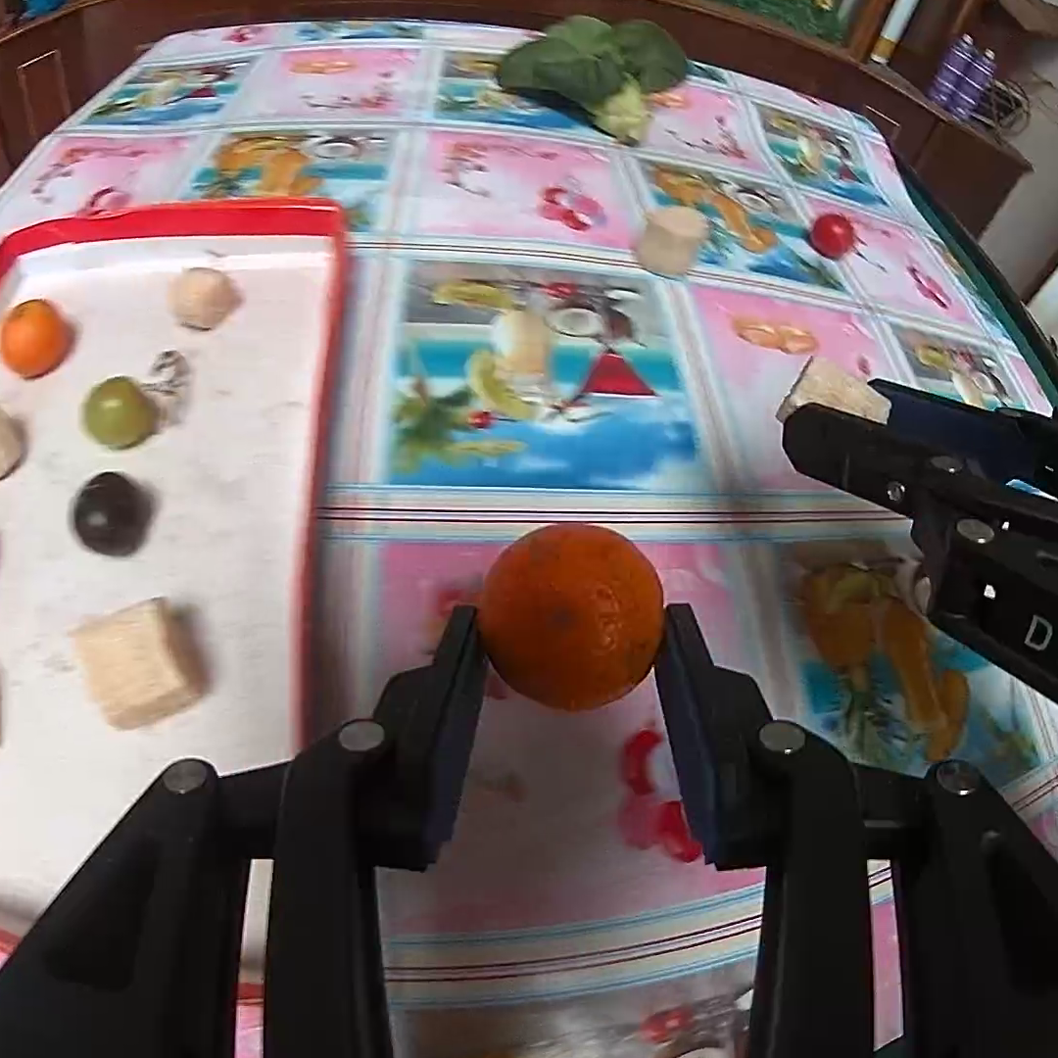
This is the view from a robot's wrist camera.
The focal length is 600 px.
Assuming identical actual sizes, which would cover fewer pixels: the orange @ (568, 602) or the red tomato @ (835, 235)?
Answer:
the red tomato
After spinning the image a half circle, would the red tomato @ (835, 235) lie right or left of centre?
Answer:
left
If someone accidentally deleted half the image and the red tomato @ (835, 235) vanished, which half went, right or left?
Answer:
right
